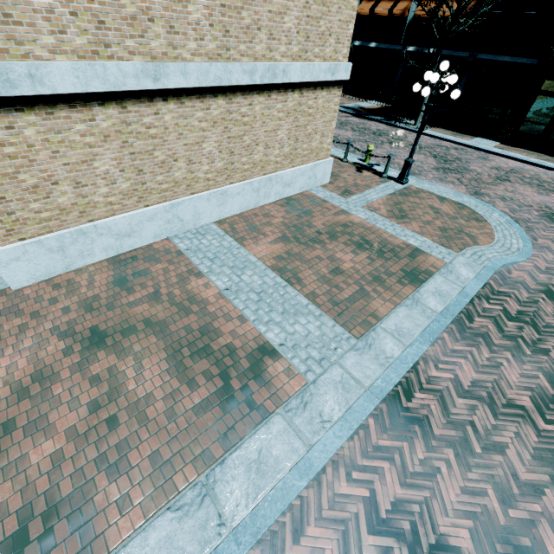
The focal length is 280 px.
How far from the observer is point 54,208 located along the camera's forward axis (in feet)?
17.1

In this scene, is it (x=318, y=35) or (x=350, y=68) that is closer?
(x=318, y=35)

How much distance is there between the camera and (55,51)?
4.16m

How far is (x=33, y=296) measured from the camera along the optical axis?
531cm

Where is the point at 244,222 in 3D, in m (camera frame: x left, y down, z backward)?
(0.91, -1.52, -7.77)

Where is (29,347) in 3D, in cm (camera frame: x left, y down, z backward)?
(403, 115, -452)

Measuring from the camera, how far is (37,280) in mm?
5590

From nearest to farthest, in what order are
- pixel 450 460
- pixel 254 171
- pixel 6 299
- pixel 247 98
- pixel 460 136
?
pixel 450 460 < pixel 6 299 < pixel 247 98 < pixel 254 171 < pixel 460 136

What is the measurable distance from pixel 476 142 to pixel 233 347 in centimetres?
1866

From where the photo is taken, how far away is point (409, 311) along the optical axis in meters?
5.62

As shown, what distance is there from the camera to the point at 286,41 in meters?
6.43

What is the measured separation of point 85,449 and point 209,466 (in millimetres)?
1588

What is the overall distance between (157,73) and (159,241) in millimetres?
3455

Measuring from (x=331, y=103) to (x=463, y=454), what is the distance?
354 inches

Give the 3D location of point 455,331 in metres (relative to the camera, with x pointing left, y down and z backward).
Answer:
(-3.55, 1.07, -5.50)

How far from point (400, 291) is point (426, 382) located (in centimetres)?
206

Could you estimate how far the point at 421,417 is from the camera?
4.19 m

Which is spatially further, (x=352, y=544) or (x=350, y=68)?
(x=350, y=68)

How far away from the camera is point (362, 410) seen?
13.3 ft

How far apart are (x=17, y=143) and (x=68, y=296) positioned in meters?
2.69

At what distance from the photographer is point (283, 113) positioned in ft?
24.4

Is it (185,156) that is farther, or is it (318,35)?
(318,35)

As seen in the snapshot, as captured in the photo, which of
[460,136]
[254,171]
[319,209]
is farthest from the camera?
[460,136]
